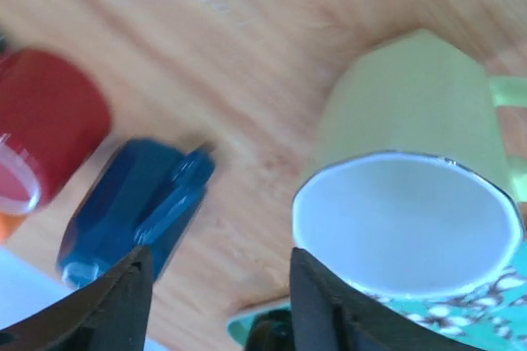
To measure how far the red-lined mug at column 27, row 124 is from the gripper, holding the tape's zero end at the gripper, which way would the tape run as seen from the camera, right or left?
Left
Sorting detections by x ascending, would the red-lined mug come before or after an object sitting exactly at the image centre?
Before
